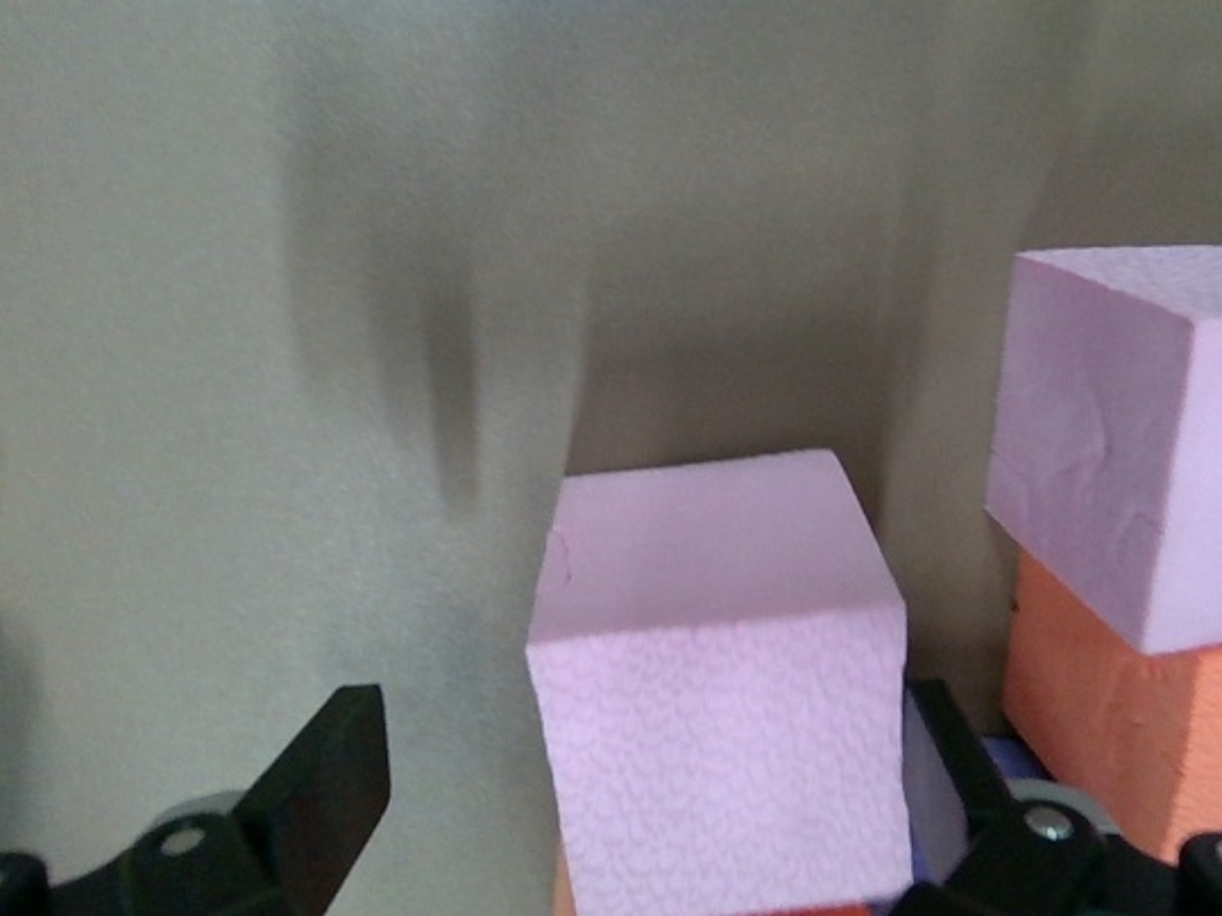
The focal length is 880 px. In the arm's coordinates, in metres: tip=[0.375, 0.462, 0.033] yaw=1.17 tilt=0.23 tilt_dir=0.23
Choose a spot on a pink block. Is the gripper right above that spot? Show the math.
Pink block: pixel (722, 679)
Going straight down, the gripper lands at: (645, 694)
Offset right in the image ≈ 0.011 m
Offset up in the image ≈ 0.019 m
Image right, in the arm's axes = (cos(yaw), sin(yaw)) = (cos(1.17), sin(1.17)) = (0.390, 0.921)
Image up, in the arm's axes = (-sin(yaw), cos(yaw)) = (-0.921, 0.390)
Move = offset right × image right + offset up × image up = 0.011 × (0.390, 0.921) + 0.019 × (-0.921, 0.390) = (-0.013, 0.018) m
New position = tip + move = (0.375, 0.462) + (-0.013, 0.018) = (0.362, 0.480) m
Distance to move = √((-0.013)² + 0.018²) = 0.022 m
Lined up (within 0.02 m)? 0.022 ≥ 0.02, so no
